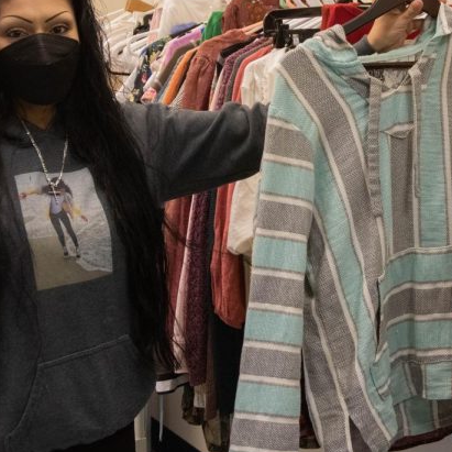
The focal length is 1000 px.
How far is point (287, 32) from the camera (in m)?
2.00
